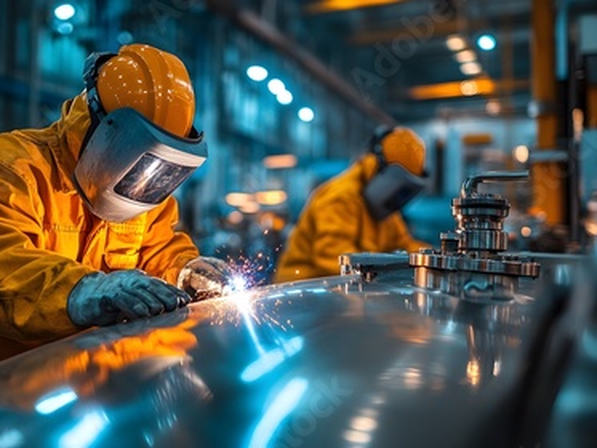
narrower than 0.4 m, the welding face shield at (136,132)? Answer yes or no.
Yes
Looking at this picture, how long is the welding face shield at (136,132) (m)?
0.40 m
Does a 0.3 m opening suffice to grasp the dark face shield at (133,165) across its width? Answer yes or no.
Yes
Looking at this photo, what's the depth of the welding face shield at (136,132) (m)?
1.97 m
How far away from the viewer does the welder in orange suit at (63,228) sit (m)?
2.17 m
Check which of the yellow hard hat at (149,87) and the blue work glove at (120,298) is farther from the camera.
The yellow hard hat
